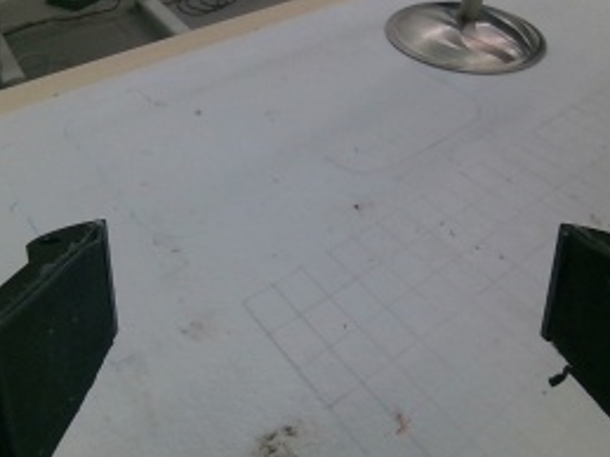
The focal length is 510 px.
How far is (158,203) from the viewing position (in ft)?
1.055

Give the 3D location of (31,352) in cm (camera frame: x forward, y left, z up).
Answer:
(6.6, 3.6, -1.6)

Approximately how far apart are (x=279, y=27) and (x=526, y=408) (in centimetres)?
40.9

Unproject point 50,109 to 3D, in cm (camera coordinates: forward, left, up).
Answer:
(39.4, 20.3, 9.5)

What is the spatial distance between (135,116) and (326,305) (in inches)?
8.84

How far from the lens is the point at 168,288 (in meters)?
0.276

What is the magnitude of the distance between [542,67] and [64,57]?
1.708m

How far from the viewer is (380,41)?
1.598 ft

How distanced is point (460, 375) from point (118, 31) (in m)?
1.986

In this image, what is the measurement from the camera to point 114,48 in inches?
70.05

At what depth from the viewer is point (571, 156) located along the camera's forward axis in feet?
1.213

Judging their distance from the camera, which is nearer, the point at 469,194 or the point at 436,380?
the point at 436,380

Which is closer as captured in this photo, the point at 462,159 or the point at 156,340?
the point at 156,340

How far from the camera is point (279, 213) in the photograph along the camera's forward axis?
31.9 centimetres

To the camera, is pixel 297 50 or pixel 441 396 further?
pixel 297 50

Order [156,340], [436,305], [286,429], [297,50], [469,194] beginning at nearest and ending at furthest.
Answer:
[286,429]
[156,340]
[436,305]
[469,194]
[297,50]

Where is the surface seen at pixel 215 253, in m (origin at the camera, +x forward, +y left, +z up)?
(0.295, 0.052, -0.014)

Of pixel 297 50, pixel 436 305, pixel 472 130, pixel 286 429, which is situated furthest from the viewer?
pixel 297 50

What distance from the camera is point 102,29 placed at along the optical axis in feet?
6.200

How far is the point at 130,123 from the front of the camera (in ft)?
1.255

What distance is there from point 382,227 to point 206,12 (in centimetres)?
192.1

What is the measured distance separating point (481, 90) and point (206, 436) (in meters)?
0.348

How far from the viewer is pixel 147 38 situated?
1844 mm
